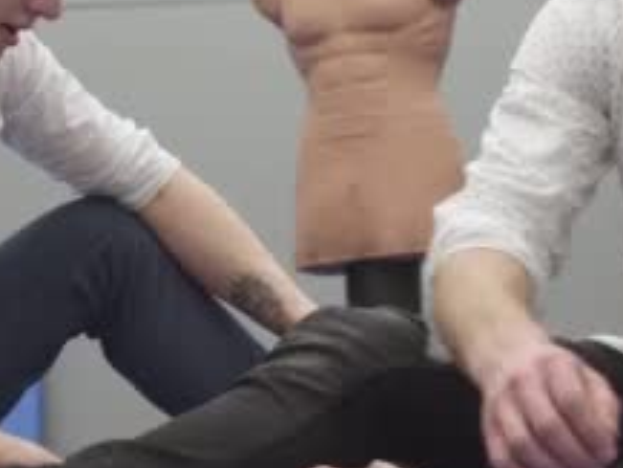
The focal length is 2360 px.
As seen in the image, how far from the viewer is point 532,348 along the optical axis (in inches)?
50.6

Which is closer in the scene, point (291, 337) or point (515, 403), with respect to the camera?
point (515, 403)

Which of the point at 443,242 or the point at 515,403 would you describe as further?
the point at 443,242

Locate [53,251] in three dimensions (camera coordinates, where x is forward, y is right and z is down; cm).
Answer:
(182, -20, 1)

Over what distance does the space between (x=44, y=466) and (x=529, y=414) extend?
36cm

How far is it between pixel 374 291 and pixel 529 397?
5.24ft

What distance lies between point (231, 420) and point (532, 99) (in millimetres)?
335

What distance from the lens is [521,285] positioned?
1.51m

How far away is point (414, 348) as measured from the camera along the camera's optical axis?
1.50m

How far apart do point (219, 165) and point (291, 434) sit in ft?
6.51

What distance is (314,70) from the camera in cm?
290

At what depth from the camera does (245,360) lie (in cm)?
182

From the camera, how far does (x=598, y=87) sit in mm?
1617

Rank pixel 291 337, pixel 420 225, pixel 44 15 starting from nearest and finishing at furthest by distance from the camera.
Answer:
pixel 291 337
pixel 44 15
pixel 420 225

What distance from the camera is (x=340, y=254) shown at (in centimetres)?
283

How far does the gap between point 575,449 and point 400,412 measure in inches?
12.8

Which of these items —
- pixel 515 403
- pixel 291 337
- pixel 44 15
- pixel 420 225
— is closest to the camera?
pixel 515 403

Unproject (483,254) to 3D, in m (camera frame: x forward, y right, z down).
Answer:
(1.53, 0.11, 0.01)

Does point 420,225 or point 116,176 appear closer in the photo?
point 116,176

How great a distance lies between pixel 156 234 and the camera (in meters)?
1.88

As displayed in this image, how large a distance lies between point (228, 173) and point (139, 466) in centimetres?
200

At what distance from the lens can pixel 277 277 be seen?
1963 mm

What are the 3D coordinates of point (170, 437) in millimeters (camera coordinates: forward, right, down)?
(1448, -86, 125)
